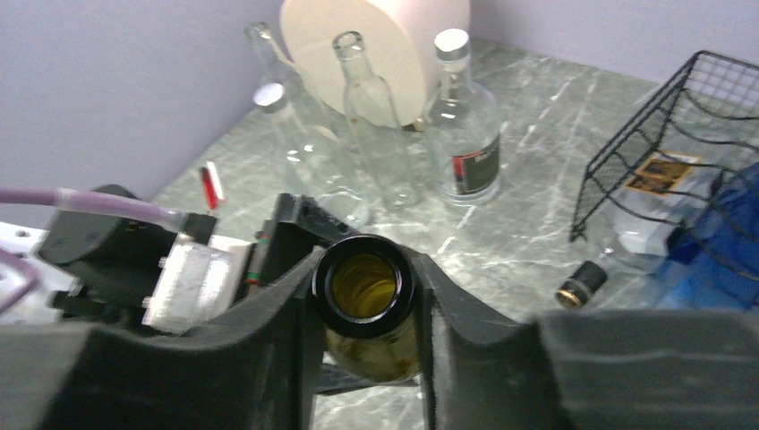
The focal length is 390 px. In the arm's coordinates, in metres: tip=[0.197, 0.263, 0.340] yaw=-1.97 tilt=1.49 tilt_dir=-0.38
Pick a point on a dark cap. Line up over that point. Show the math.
Dark cap: at (583, 283)
Where the gripper would land: (451, 406)
Gap right in the image ~ 0.146 m
Gap up in the image ~ 0.095 m
Image right, in the arm's axes = (cos(yaw), sin(yaw)) = (cos(-1.97), sin(-1.97)) = (-0.389, -0.921)
Image up, in the arm's axes = (-sin(yaw), cos(yaw)) = (0.921, -0.389)
Move = gap right * image right + gap up * image up = 0.146 * (-0.389, -0.921) + 0.095 * (0.921, -0.389) = (0.031, -0.171) m
Target = tip + move = (0.197, 0.263) + (0.031, -0.171) = (0.228, 0.092) m
Distance to move = sqrt(0.031**2 + (-0.171)**2) = 0.174 m
Lined up before moving (within 0.02 m)? 0.174 >= 0.02, so no
